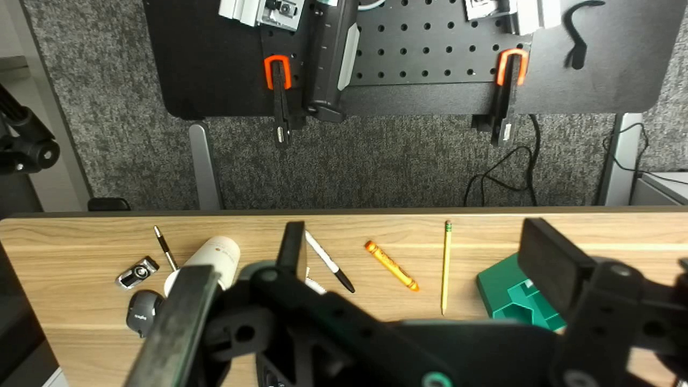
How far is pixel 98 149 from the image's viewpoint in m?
1.405

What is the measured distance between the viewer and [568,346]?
0.257ft

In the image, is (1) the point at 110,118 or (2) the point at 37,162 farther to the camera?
(1) the point at 110,118

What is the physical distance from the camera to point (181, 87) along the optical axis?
505 mm

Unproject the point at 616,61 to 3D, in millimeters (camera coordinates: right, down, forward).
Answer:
(318, -156, 463)

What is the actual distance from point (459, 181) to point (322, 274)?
33.03 inches

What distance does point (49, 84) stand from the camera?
130.2 cm

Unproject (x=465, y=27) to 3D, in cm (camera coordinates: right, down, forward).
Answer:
(13.9, -19.2, 45.2)

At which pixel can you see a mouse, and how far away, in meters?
(144,312), 0.658 meters

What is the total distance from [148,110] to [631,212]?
134.5 centimetres

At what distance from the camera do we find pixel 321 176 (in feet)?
4.485

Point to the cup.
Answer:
(221, 255)

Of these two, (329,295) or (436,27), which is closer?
(329,295)

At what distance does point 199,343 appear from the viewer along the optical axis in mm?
91

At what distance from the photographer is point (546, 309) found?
1.777ft

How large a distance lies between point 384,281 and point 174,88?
0.414 metres

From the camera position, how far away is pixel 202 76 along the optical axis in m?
0.498

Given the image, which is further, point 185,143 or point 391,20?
point 185,143

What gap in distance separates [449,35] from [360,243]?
12.40 inches
